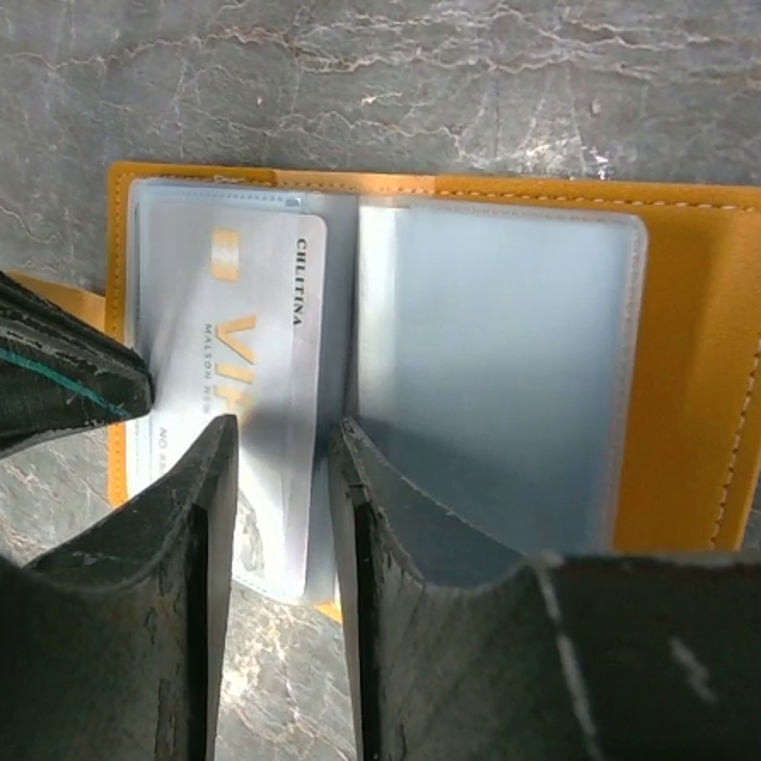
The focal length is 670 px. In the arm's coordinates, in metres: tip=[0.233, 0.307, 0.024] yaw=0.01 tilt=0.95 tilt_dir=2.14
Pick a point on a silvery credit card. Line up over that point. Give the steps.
Silvery credit card: at (227, 304)
Spot straight below the gripper: (284, 431)
Offset right in the picture ≈ -0.015 m
Offset up in the picture ≈ 0.028 m
Picture right, in the arm's axes = (cos(yaw), sin(yaw)) = (cos(0.01), sin(0.01)) = (1.000, 0.010)
Picture up, in the arm's axes = (-sin(yaw), cos(yaw)) = (-0.010, 1.000)
Move = offset right * picture right + offset up * picture up = -0.015 * (1.000, 0.010) + 0.028 * (-0.010, 1.000) = (-0.015, 0.028) m
Goal = tip + move = (0.233, 0.307) + (-0.015, 0.028) = (0.218, 0.335) m
Length of the move = sqrt((-0.015)^2 + 0.028^2) = 0.032 m
Already lined up (within 0.02 m)? 0.032 >= 0.02, so no
